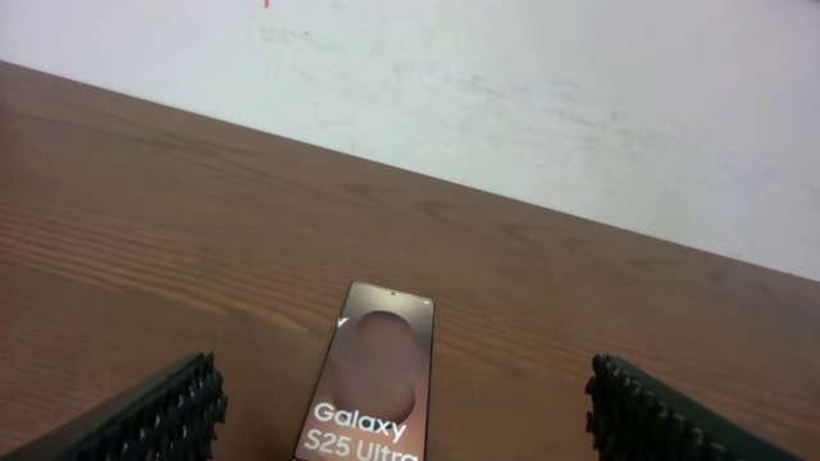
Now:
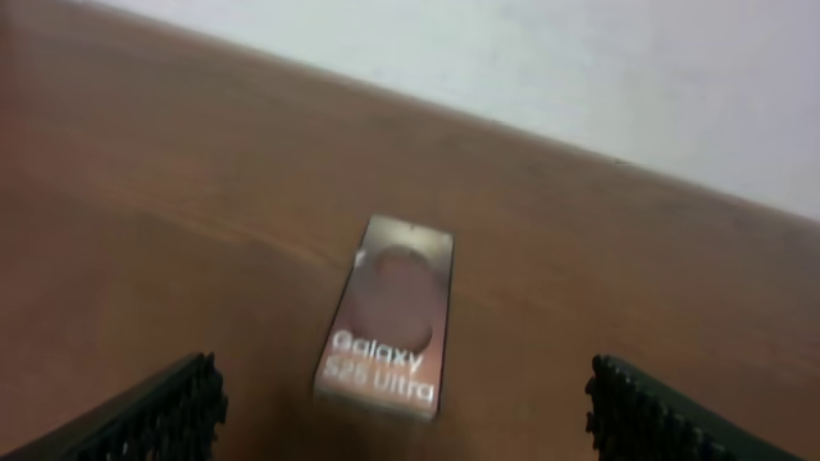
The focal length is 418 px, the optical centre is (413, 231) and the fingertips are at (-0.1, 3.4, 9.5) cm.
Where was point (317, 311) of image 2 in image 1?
[297, 383]
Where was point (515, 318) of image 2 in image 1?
[499, 380]
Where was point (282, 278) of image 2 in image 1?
[263, 349]
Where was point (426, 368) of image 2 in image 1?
[409, 437]
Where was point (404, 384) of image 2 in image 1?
[387, 455]
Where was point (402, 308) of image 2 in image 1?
[384, 375]
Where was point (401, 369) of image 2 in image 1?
[384, 439]
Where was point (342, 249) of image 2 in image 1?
[324, 316]
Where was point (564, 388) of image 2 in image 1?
[553, 451]
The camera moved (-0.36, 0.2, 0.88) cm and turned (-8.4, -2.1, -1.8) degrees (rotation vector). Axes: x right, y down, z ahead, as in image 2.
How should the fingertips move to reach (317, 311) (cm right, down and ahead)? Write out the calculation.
Same point in image 1: (297, 383)
Lens distortion: small
Corrected for the turn = (297, 383) rotated by (8.4, 2.1, 1.8) degrees = (314, 312)
Disparity in x = 314 − 317 = -3 px, too small to triangulate
Depth by eye ≈ 27.8 cm
Right of the camera = (x − centre x) × depth / focal length = (317 − 413) × 27.8 / 418 = -6.4 cm
Down from the camera = (y − centre y) × depth / focal length = (311 − 231) × 27.8 / 418 = 5.3 cm
From the fingertips = (right, down, depth) − fingertips = (-6.4, 5.3, 27.8) − (-0.1, 3.4, 9.5) = (-6.3, 1.9, 18.3) cm
Between the fingers? no
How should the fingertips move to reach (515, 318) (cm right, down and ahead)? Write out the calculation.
Same point in image 1: (499, 380)
Lens distortion: small
Corrected for the turn = (499, 380) rotated by (8.4, 2.1, 1.8) degrees = (508, 318)
Disparity in x = 508 − 515 = -7 px, too small to triangulate
Depth by eye ≈ 32.5 cm
Right of the camera = (x − centre x) × depth / focal length = (515 − 413) × 32.5 / 418 = 7.9 cm
Down from the camera = (y − centre y) × depth / focal length = (318 − 231) × 32.5 / 418 = 6.8 cm
From the fingertips = (right, down, depth) − fingertips = (7.9, 6.8, 32.5) − (-0.1, 3.4, 9.5) = (8.0, 3.4, 23.0) cm
Between the fingers? no
